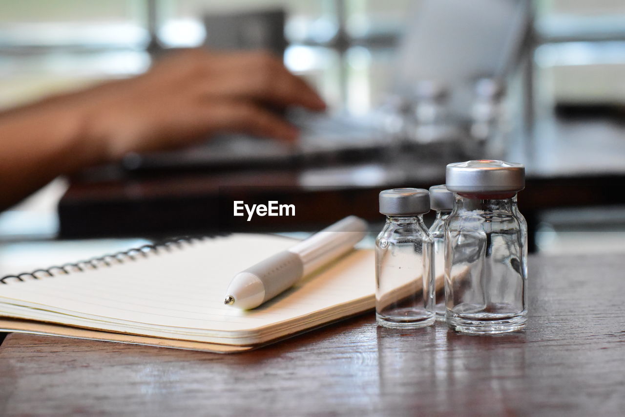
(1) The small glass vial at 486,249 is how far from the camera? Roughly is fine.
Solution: About 0.28 m
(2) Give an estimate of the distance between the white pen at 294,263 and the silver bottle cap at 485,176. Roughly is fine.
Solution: About 0.07 m
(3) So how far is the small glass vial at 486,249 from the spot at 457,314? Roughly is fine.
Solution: About 0.02 m
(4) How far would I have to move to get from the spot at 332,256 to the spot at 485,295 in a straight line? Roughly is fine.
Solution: About 0.07 m
